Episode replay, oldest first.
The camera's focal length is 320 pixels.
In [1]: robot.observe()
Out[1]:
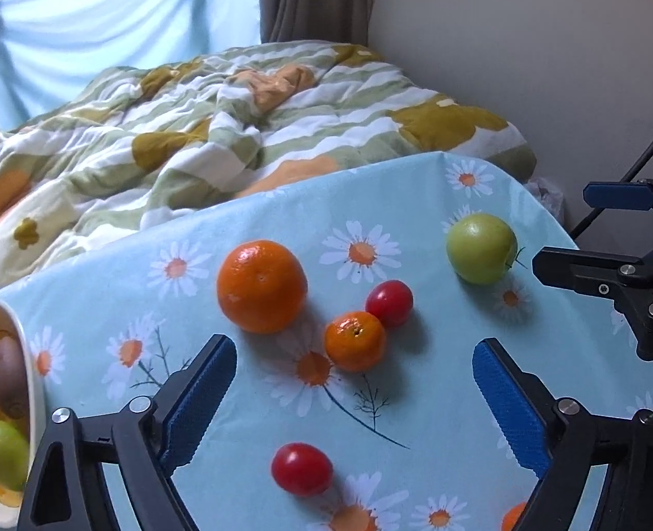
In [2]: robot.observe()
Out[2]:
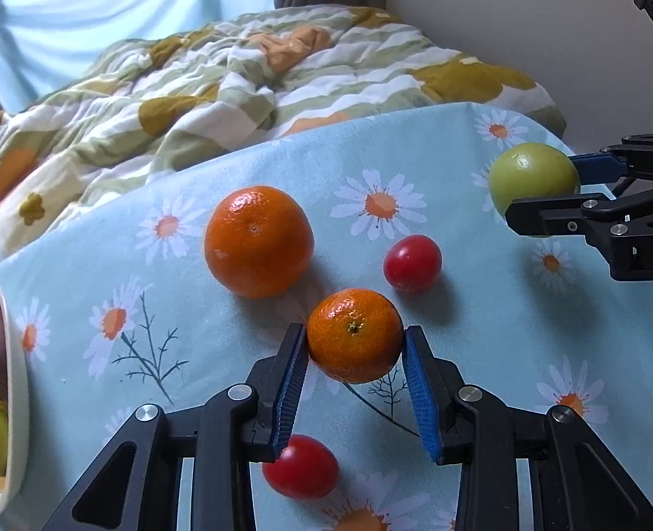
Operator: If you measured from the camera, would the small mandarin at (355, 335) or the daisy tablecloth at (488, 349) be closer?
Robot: small mandarin
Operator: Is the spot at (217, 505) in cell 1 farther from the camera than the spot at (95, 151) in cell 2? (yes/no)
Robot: No.
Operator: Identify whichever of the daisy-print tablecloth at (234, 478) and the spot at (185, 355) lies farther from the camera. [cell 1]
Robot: spot at (185, 355)
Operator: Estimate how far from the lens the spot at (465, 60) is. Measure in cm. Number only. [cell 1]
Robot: 74.4
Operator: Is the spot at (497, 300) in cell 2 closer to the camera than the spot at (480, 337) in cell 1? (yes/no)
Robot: Yes.
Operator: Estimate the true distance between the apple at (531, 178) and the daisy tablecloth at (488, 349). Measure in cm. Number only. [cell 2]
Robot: 9.5
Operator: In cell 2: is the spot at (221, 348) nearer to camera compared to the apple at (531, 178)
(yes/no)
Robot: No.
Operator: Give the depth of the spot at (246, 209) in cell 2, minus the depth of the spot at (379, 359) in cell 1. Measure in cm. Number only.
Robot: -3.6
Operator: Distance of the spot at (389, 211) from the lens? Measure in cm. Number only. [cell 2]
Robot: 20.1
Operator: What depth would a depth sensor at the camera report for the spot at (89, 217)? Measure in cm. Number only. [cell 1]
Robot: 48.2
